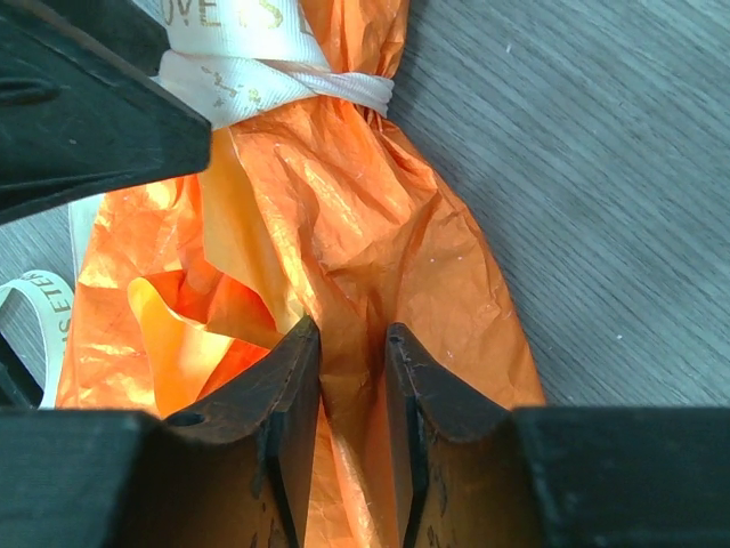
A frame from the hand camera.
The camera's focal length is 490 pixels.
For the fingers to line up with the orange paper at pixel (321, 228), the hand should shift 8 mm left.
Along where the gripper points, the separation between its tips and the orange paper at pixel (321, 228) is 12 mm.
